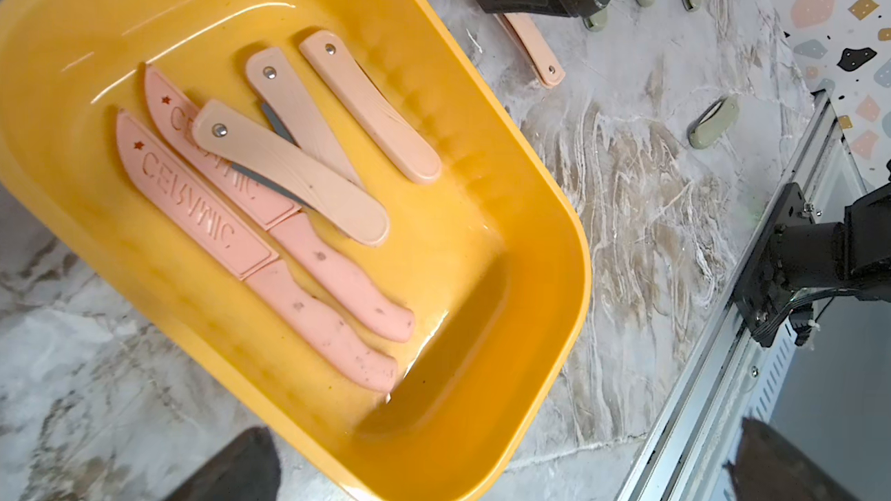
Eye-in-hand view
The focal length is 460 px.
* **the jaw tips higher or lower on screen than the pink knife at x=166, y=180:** lower
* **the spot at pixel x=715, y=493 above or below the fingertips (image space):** below
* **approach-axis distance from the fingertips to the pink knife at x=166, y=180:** 119 millimetres
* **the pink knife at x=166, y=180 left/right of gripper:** left
